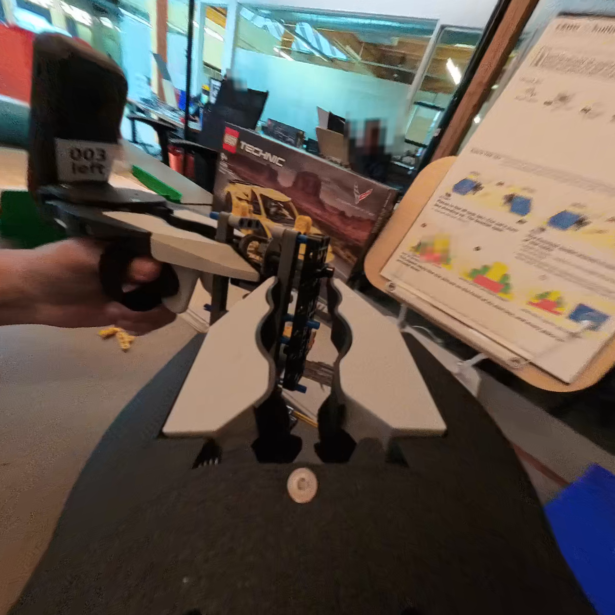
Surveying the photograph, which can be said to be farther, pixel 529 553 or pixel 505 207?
pixel 505 207

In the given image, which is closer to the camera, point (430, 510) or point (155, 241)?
point (430, 510)

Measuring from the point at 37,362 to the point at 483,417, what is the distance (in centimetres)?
41.1

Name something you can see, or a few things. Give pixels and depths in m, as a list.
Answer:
- assembly (304, 316): 0.158 m
- yellow car (276, 194): 0.504 m

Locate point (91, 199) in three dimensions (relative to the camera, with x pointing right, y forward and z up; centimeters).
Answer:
(-13.8, 16.5, 6.9)

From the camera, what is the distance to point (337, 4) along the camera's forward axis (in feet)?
11.182

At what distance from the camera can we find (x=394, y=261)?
1.431 ft

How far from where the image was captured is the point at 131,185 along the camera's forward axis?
562 millimetres

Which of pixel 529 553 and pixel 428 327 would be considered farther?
pixel 428 327

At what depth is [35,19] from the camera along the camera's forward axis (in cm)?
384.0

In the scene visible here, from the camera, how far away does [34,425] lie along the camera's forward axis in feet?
0.787

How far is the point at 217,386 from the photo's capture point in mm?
74

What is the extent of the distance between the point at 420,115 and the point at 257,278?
4671mm

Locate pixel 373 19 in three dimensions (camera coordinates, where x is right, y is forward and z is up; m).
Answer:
(0.857, 3.345, 3.735)

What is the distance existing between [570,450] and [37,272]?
2.403ft

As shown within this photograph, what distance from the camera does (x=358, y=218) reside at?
43.1 cm

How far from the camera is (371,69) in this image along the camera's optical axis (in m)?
3.678

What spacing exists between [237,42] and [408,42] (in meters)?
3.247
